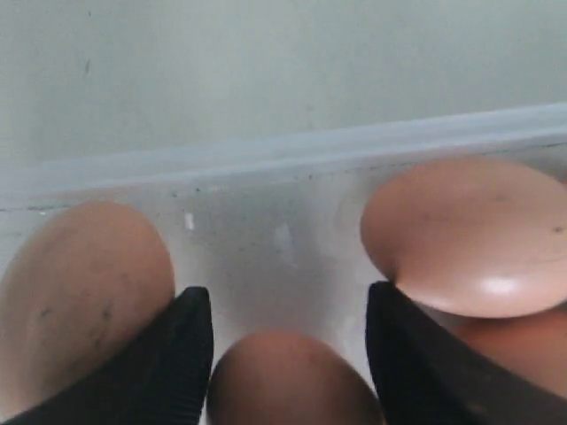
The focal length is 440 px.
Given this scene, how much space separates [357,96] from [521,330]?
0.083 metres

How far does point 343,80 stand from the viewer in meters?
0.145

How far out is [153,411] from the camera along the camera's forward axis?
2.87 inches

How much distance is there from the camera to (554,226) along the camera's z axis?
3.95 inches

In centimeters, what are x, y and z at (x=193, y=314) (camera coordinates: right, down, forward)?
(-2.0, 2.7, 10.1)

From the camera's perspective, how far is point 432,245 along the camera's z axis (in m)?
0.103

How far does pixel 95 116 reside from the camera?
13.9 cm

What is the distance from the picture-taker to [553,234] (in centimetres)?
10.0

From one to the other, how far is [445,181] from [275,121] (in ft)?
0.194

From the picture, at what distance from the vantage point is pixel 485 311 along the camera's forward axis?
4.06 inches

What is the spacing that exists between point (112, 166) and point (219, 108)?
0.127 feet

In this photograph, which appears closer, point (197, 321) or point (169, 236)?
point (197, 321)

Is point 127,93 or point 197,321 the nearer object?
point 197,321

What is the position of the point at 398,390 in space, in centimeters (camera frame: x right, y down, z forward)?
(2.5, 4.2, 9.5)

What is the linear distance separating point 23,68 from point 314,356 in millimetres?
122

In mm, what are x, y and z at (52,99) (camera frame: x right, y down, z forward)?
(-72, -30, 138)

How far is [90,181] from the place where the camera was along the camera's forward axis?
138mm

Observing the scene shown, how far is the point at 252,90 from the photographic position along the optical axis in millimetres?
143

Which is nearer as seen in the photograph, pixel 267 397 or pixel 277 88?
pixel 267 397

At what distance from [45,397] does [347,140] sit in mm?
107
